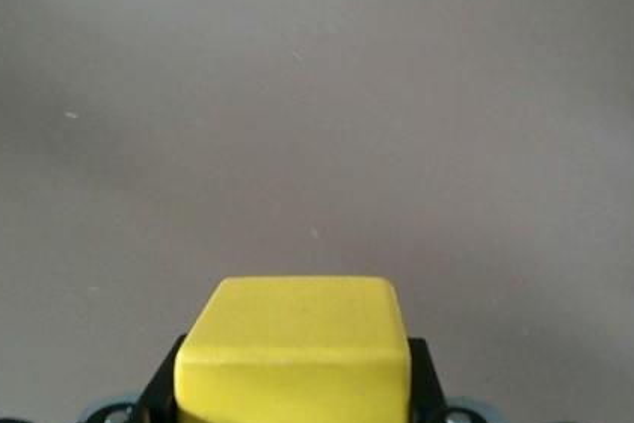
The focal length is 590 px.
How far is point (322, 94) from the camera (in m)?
0.454
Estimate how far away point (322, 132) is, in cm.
45.8
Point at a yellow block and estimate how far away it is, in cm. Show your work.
Position in the image: (292, 376)
Endpoints: (177, 396), (408, 396)
Apparent size = 408 - 177 = 231 px
True size ≈ 5.0 cm
Distance = focal length · true size / apparent size = 590 · 5.0 / 231 = 12.8 cm
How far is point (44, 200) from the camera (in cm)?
47.8
